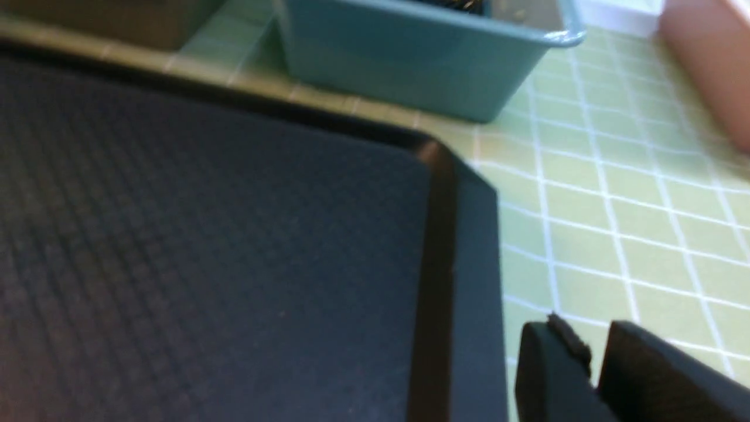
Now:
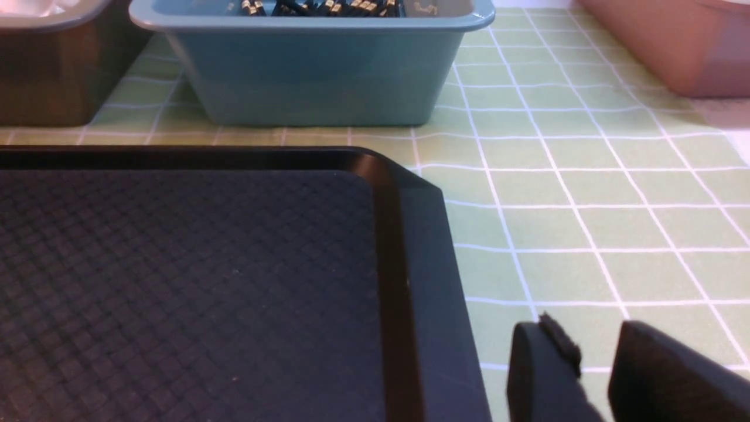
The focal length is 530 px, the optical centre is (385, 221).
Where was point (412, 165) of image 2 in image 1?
[471, 160]
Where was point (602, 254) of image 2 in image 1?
[632, 284]
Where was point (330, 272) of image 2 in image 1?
[380, 241]
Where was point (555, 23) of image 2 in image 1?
[633, 50]
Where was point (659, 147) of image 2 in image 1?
[708, 197]
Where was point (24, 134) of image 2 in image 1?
[121, 48]
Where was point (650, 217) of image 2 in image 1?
[685, 261]
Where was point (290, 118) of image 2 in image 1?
[367, 89]
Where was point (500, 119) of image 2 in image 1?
[562, 134]
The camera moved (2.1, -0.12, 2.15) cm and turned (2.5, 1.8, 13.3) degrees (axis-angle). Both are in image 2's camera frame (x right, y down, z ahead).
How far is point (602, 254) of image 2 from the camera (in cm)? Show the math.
Match in image 1: (632, 284)
Lens distortion: small
With the camera's turn undone = (632, 284) rotated by (-2.5, -1.8, -13.3) degrees = (623, 250)
Parallax in x = 623 − 602 = 21 px
Pixels from centre = 623 − 385 = 238 px
Depth = (focal length × move right − pixels from centre × move ahead) ÷ parallax = (530 × 2.1 − 238 × 2.15) ÷ 21 = (1113 − 511.7) ÷ 21 = 601.3 ÷ 21 = 28.6 cm
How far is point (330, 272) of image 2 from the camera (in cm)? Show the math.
Match in image 1: (380, 241)
Lens distortion: small
With the camera's turn undone = (380, 241) rotated by (-2.5, -1.8, -13.3) degrees = (371, 267)
Parallax in x = 371 − 330 = 41 px
Pixels from centre = 371 − 385 = -14 px
Depth = (focal length × move right − pixels from centre × move ahead) ÷ parallax = (530 × 2.1 − (-14) × 2.15) ÷ 41 = (1113 − (-30.1)) ÷ 41 = 1143.1 ÷ 41 = 27.9 cm
